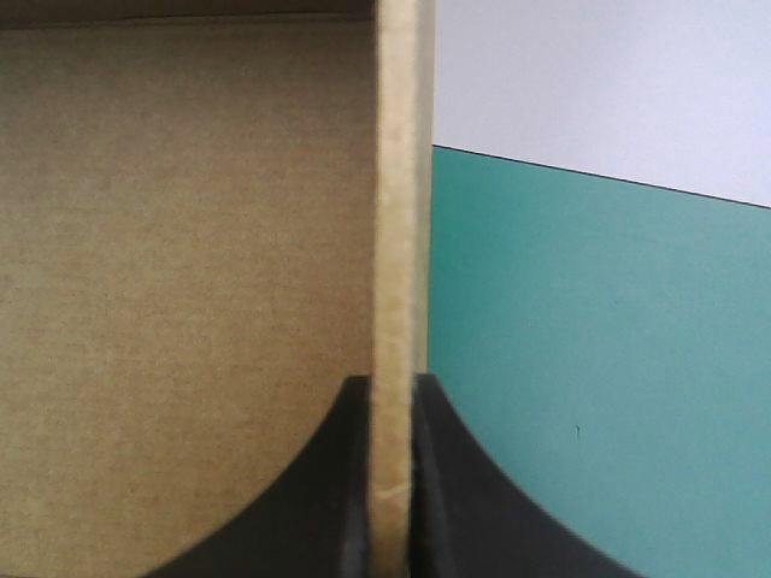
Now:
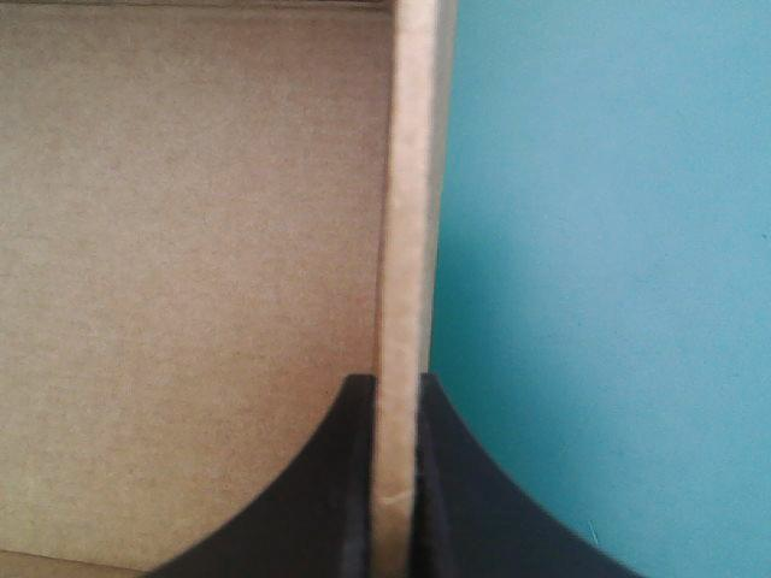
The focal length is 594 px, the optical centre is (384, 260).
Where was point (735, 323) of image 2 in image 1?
[547, 483]
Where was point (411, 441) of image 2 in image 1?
moved
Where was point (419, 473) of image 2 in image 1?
on the gripper
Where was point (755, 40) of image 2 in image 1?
[594, 302]
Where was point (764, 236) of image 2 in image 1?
[576, 428]
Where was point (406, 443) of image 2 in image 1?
moved
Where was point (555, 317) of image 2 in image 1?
hidden
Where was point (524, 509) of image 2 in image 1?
on the gripper
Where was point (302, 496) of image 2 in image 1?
on the gripper
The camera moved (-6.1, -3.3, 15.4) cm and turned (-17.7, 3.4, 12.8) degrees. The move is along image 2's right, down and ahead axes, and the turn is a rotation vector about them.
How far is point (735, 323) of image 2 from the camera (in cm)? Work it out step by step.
Match in image 1: (547, 483)
Lens distortion: small
Corrected for the turn = (547, 483) rotated by (17.7, -3.4, -12.8) degrees = (524, 255)
Disparity in x = 524 − 735 = -211 px
Pixels from centre = 524 − 384 = 140 px
Depth = (focal length × move right − pixels from centre × move ahead) / disparity = (594 × (-6.1) − 140 × 15.4) / (-211) = (-3623.4 − 2156) / (-211) = -5779.4 / (-211) = 27.4 cm
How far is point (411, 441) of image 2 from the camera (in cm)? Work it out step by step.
Match in image 1: it moved, so can't triangulate
Depth by eye ≈ 8.6 cm
